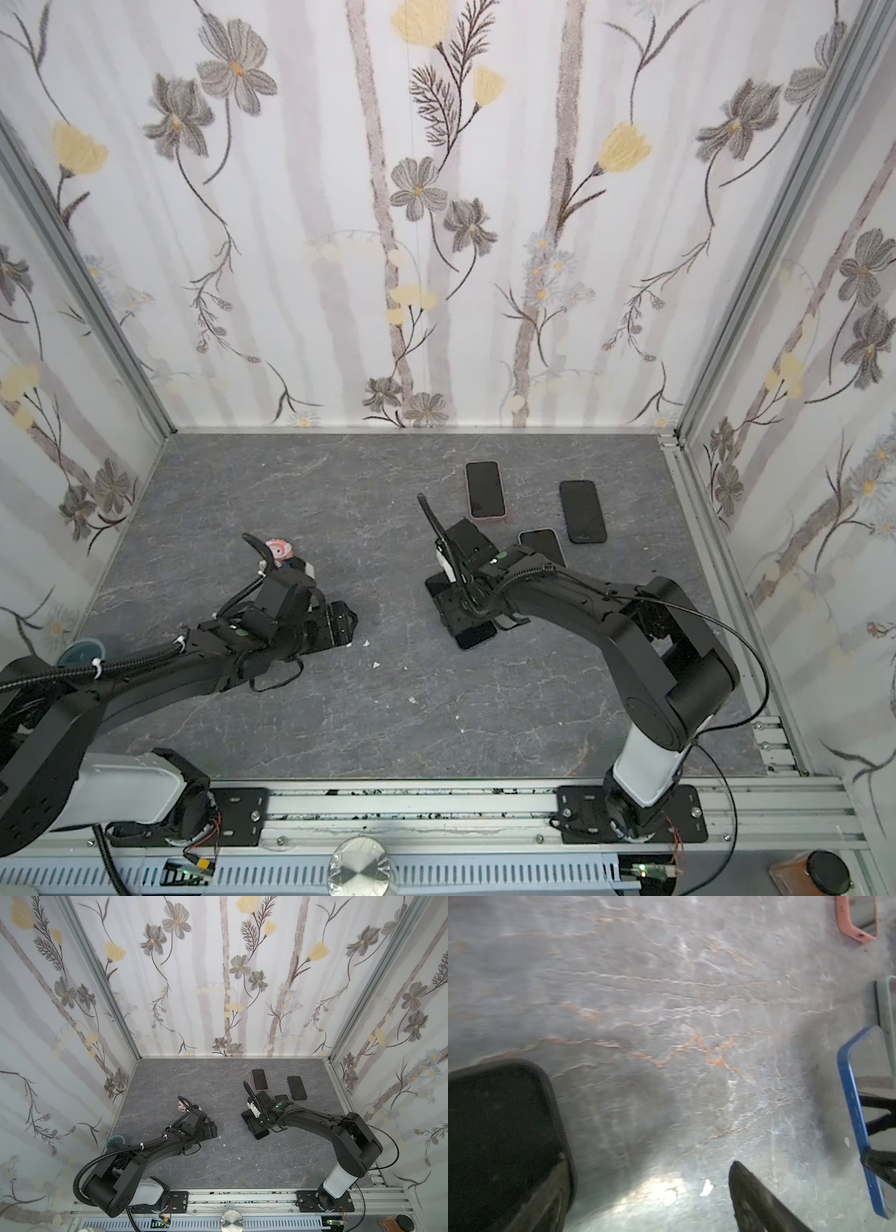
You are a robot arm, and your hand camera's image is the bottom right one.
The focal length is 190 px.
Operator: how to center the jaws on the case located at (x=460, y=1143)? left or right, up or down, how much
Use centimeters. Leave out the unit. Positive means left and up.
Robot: 7.7, 2.5
